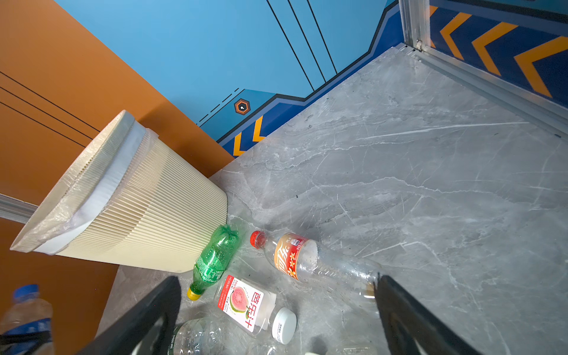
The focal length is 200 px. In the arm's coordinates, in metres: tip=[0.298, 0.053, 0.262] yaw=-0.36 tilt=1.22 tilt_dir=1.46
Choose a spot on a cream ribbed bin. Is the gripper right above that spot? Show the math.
Cream ribbed bin: at (133, 210)
Spot straight below the gripper: (383, 320)
Error right in the image ≈ -0.321 m
Error up in the image ≈ 0.153 m
Image right, in the arm's axes = (cos(yaw), sin(yaw)) = (cos(-0.36), sin(-0.36)) = (0.936, -0.352)
Image up, in the arm's axes = (-sin(yaw), cos(yaw)) = (0.352, 0.936)
Move = error right * image right + error up * image up = -0.321 * (0.936, -0.352) + 0.153 * (0.352, 0.936) = (-0.247, 0.256) m
Goal = tip + move = (0.298, 0.053) + (-0.247, 0.256) = (0.051, 0.309) m
Distance to move = sqrt((-0.247)^2 + 0.256^2) = 0.356 m
Lined up (within 0.02 m)? 0.356 >= 0.02, so no
